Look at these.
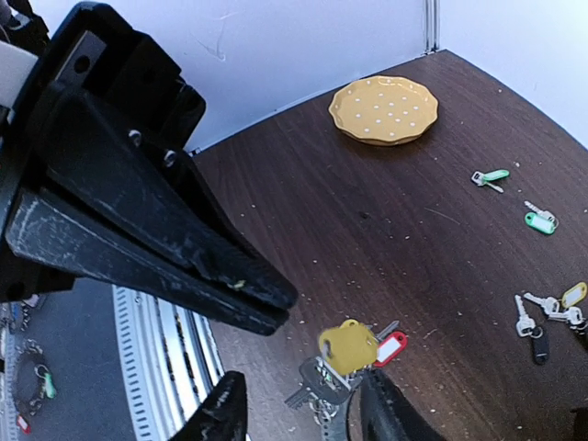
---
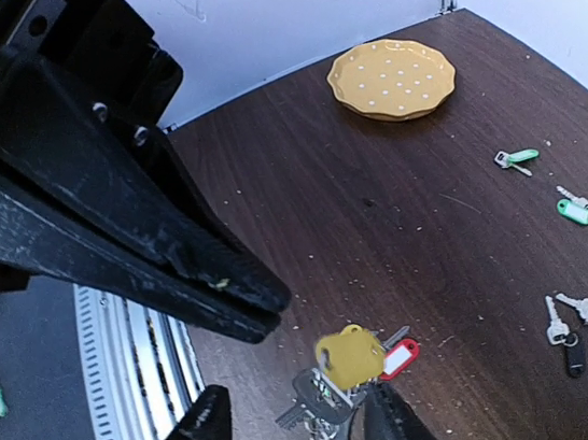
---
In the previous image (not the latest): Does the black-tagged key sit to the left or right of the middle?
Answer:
right
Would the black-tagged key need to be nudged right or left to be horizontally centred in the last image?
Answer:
left
